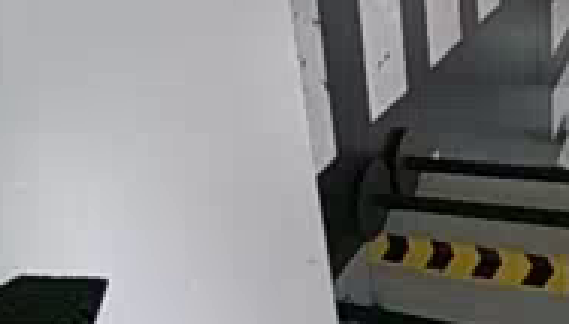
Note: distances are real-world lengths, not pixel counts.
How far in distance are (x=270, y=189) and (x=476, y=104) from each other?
368.3 centimetres

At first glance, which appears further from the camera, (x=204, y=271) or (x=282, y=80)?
(x=282, y=80)

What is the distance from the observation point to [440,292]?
2.683 m

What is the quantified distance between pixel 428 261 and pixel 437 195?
2.181ft

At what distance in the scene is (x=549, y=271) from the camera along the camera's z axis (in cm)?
237.0

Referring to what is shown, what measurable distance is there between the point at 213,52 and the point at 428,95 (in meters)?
2.846

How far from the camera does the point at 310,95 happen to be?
87.20 inches

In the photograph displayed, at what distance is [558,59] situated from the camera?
22.223ft

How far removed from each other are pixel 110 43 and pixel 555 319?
2.419 meters

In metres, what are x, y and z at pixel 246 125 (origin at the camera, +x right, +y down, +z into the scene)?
(-0.032, -0.033, 0.578)

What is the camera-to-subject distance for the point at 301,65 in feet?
7.024

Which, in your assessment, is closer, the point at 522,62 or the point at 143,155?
the point at 143,155

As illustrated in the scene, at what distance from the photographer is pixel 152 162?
19.06 inches

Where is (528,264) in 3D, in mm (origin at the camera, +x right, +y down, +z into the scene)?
(907, 382, 2405)

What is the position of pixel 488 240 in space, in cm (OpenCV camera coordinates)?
(83.3, 31.9, 264.0)

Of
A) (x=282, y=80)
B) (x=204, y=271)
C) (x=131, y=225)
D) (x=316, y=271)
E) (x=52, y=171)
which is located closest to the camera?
(x=52, y=171)

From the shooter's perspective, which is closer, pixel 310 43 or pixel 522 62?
pixel 310 43

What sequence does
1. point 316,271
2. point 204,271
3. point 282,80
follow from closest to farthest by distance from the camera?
1. point 204,271
2. point 282,80
3. point 316,271

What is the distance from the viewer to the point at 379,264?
2748 millimetres

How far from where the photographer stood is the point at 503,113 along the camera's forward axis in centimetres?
469.9

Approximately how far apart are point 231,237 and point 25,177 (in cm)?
21.4

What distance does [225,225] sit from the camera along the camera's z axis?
56.8 centimetres

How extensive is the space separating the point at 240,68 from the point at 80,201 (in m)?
0.189
